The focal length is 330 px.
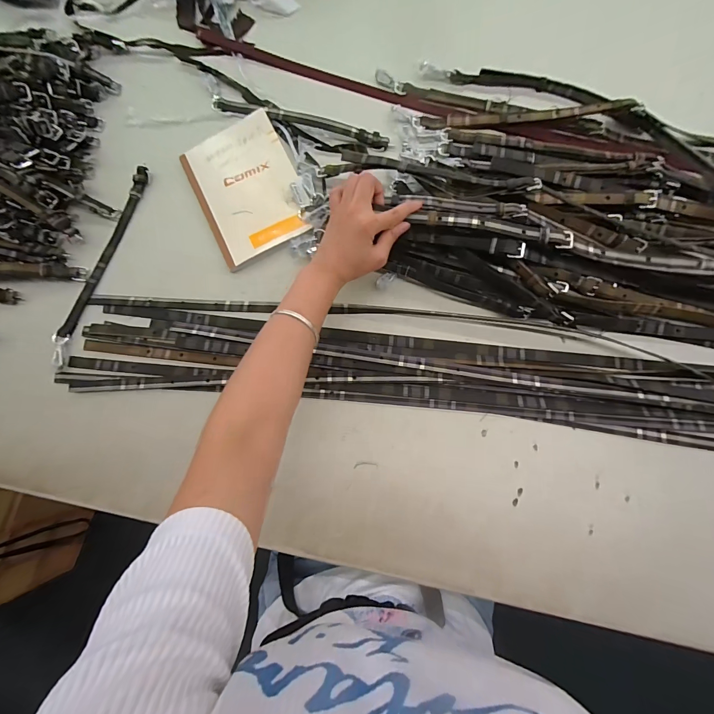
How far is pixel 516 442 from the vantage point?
0.423 m

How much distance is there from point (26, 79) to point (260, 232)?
1.357ft

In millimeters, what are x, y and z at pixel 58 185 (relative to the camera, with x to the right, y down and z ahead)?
(-436, -250, 488)

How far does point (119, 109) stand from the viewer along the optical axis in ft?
1.782

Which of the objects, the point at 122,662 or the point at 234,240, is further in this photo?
the point at 234,240

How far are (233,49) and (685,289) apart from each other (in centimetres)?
74.7

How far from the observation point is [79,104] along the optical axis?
1.726 ft

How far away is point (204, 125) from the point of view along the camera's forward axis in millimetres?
520

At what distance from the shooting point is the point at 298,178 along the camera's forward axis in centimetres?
49.0

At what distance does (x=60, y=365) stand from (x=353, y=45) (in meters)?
0.649

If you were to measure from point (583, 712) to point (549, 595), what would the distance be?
0.635ft

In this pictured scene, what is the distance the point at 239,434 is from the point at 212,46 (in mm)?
636

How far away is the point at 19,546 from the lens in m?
0.867

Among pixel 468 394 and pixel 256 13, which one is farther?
pixel 256 13

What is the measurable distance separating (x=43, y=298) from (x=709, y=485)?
922 millimetres

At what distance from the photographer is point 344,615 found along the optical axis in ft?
1.179

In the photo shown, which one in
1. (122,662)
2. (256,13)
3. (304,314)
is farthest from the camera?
(256,13)

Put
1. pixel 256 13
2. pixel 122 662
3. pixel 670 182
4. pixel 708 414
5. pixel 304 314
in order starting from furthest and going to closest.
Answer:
pixel 256 13 → pixel 670 182 → pixel 708 414 → pixel 304 314 → pixel 122 662

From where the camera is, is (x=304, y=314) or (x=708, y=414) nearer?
(x=304, y=314)

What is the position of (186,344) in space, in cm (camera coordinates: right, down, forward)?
(-23.6, -1.7, 46.3)

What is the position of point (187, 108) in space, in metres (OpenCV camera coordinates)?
(-0.268, -0.394, 0.530)

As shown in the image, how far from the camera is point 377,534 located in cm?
41.0

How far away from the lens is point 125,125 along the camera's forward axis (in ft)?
1.746
